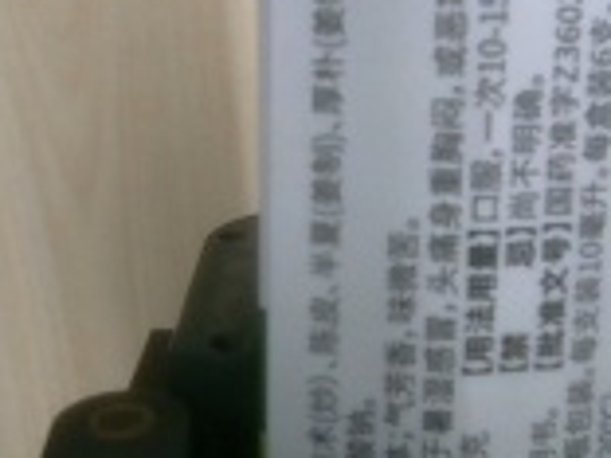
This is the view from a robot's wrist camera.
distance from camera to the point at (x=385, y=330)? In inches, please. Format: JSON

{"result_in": 2.6}

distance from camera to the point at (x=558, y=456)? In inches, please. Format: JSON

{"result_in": 2.7}

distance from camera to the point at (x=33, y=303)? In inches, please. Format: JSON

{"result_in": 9.8}

